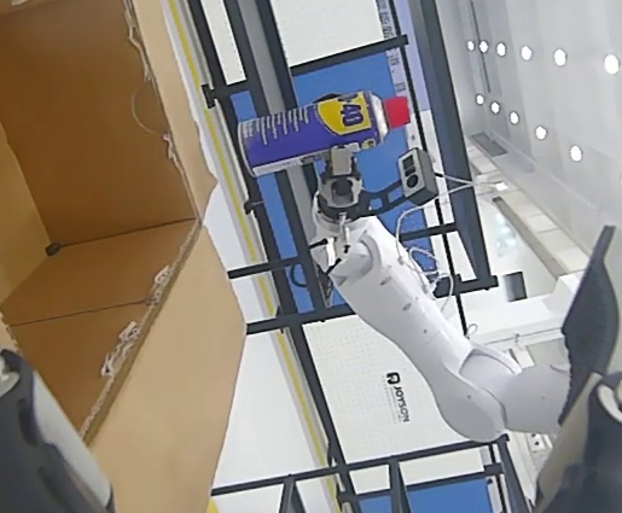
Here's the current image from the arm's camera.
Question: Tell me which of the can at (315, 130) and the box at (62, 130) is more distant from the lens. Reply in plain English.
Answer: Looks like the can.

Question: So which is further, the spot at (141, 3) or the spot at (67, 511)? Reply in plain English.
Answer: Farther: the spot at (141, 3)

Question: Let me know the depth of the spot at (21, 229). Give it in meters. Reply in plain English.
Answer: Its depth is about 0.523 meters.

Question: So how far is the box at (62, 130) from the can at (315, 130)? Give it in meters. Reply in plain English.
Answer: Roughly 0.262 meters.

Question: From the camera, how far is the spot at (397, 16)? Give it in meters. Reply in plain English.
Answer: Around 3.018 meters.

